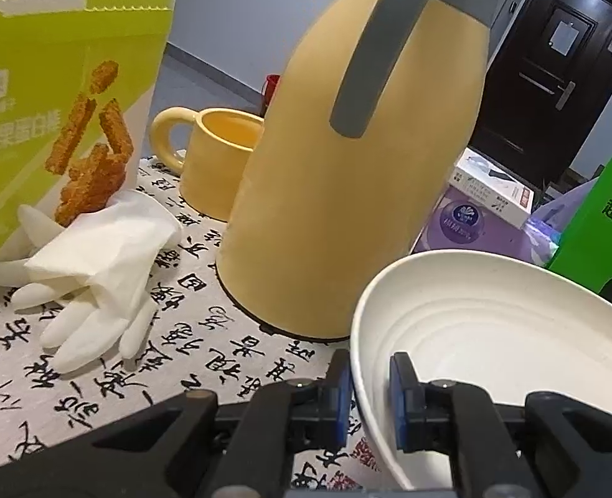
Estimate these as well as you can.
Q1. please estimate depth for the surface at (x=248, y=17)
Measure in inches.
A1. 117.4 in

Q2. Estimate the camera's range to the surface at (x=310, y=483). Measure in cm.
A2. 25.7 cm

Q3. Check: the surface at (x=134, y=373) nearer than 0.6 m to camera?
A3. yes

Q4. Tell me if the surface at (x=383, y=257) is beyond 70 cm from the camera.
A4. no

